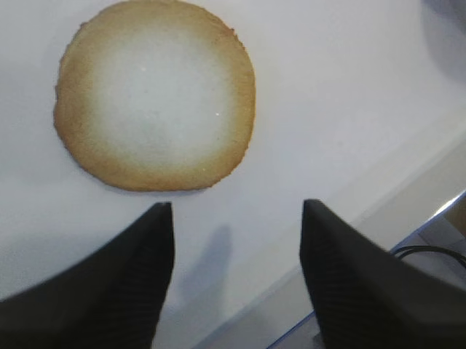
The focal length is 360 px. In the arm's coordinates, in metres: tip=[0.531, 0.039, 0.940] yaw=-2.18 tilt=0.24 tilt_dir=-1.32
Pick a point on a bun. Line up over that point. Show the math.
Bun: pixel (156, 95)
Where the gripper would land: (214, 187)
Error right in the picture ~ -0.028 m
Error up in the picture ~ 0.047 m
Picture right, in the arm's axes = (cos(yaw), sin(yaw)) = (cos(-2.18), sin(-2.18)) = (-0.572, -0.820)
Picture up, in the arm's axes = (-sin(yaw), cos(yaw)) = (0.820, -0.572)
Move = error right * picture right + error up * picture up = -0.028 * (-0.572, -0.820) + 0.047 * (0.820, -0.572) = (0.055, -0.004) m
Goal = tip + move = (0.531, 0.039) + (0.055, -0.004) = (0.586, 0.035) m
Length of the move = sqrt(0.055**2 + (-0.004)**2) = 0.055 m
Lined up already (within 0.02 m)? 0.055 >= 0.02, so no
